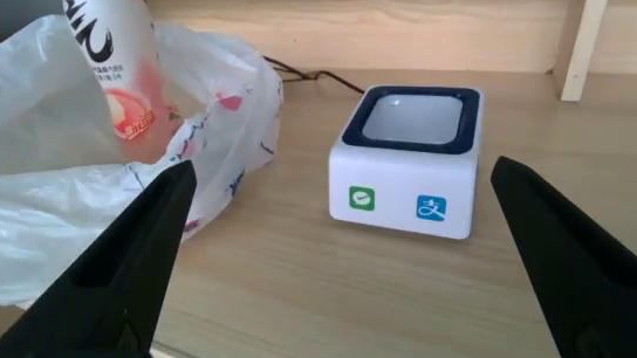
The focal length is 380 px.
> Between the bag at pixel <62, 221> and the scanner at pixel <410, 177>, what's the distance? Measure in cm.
Straight line: 22.3 cm.
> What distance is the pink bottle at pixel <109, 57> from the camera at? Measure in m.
0.325 m from the camera.
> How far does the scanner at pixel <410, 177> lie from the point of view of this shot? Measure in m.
Approximately 0.245 m.
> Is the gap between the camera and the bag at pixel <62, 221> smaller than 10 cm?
No.
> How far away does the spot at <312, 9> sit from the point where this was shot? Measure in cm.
About 57.4 cm.
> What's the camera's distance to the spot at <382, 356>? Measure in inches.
Somewhere near 7.5 in.
